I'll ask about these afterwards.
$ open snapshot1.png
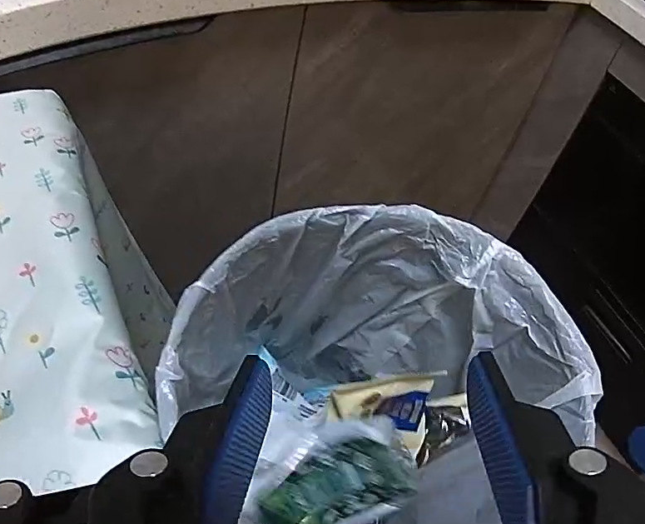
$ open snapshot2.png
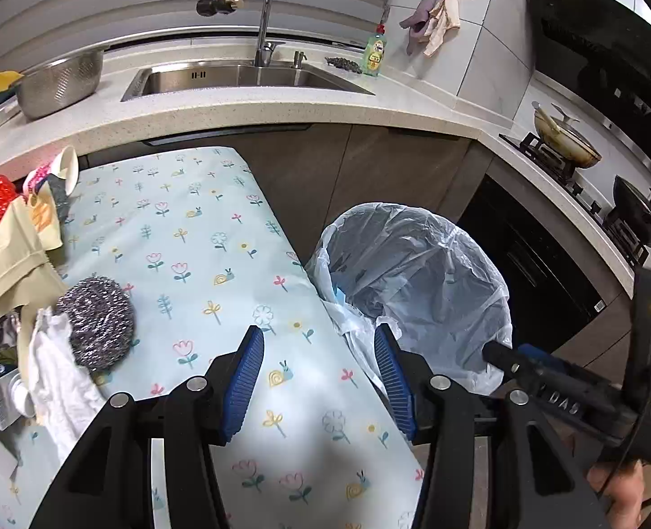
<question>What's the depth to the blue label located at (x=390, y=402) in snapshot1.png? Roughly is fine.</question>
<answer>0.36 meters.</answer>
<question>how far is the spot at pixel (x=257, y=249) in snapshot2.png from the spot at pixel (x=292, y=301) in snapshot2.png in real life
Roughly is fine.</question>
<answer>0.07 meters.</answer>
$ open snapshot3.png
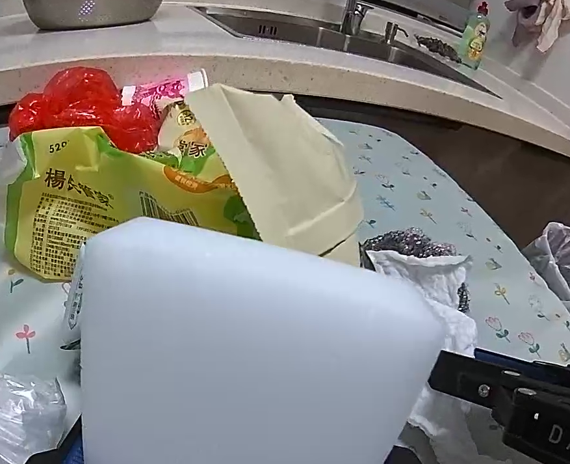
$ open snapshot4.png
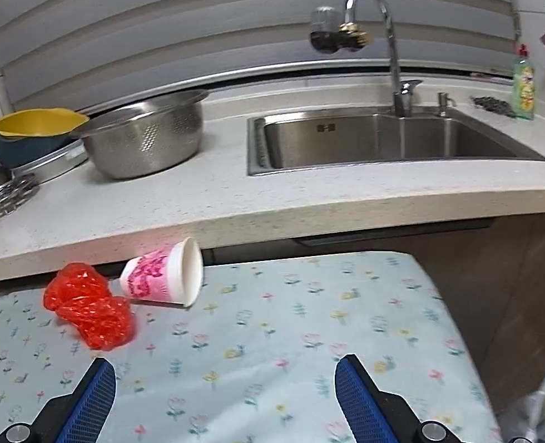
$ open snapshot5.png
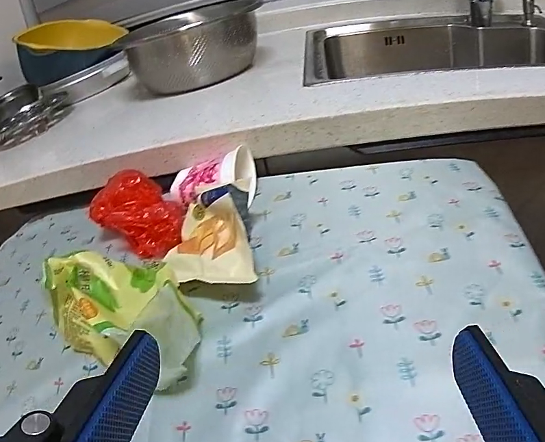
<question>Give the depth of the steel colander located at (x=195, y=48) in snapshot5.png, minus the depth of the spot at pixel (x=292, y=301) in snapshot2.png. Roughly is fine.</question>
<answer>0.39 meters.</answer>
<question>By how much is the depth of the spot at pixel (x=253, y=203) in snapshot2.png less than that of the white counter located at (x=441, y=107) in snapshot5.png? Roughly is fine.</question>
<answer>0.14 meters.</answer>
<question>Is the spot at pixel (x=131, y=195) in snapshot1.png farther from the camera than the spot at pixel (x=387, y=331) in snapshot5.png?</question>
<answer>Yes.</answer>
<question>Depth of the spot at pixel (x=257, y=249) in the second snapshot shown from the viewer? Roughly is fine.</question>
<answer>0.26 meters.</answer>
